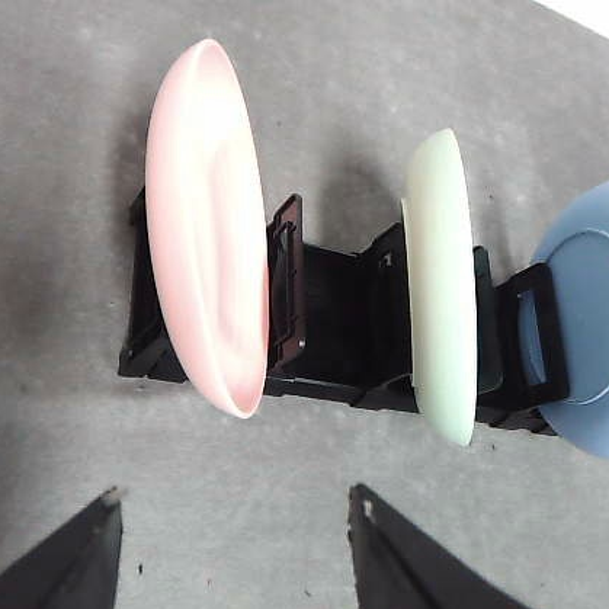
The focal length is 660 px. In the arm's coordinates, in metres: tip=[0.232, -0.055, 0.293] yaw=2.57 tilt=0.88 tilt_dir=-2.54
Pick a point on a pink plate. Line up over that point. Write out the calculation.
Pink plate: at (231, 305)
Going straight down, the gripper lands at: (25, 603)
Gap right in the image ≈ 0.085 m
Gap up in the image ≈ 0.159 m
Image right, in the arm's axes = (cos(yaw), sin(yaw)) = (cos(2.57), sin(2.57)) = (-0.841, 0.541)
Image up, in the arm's axes = (-sin(yaw), cos(yaw)) = (-0.541, -0.841)
Move = gap right * image right + gap up * image up = 0.085 * (-0.841, 0.541) + 0.159 * (-0.541, -0.841) = (-0.158, -0.088) m
Goal = tip + move = (0.232, -0.055) + (-0.158, -0.088) = (0.074, -0.143) m
Distance to move = sqrt((-0.158)^2 + (-0.088)^2) = 0.181 m
Already lined up (within 0.02 m)? 0.181 >= 0.02, so no
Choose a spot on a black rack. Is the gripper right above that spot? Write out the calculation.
Black rack: at (337, 304)
Going straight down, the gripper lands at: (25, 603)
Gap right in the image ≈ 0.189 m
Gap up in the image ≈ 0.205 m
Image right, in the arm's axes = (cos(yaw), sin(yaw)) = (cos(2.57), sin(2.57)) = (-0.841, 0.541)
Image up, in the arm's axes = (-sin(yaw), cos(yaw)) = (-0.541, -0.841)
Move = gap right * image right + gap up * image up = 0.189 * (-0.841, 0.541) + 0.205 * (-0.541, -0.841) = (-0.270, -0.070) m
Goal = tip + move = (0.232, -0.055) + (-0.270, -0.070) = (-0.038, -0.125) m
Distance to move = sqrt((-0.270)^2 + (-0.070)^2) = 0.279 m
Lined up (within 0.02 m)? 0.279 >= 0.02, so no
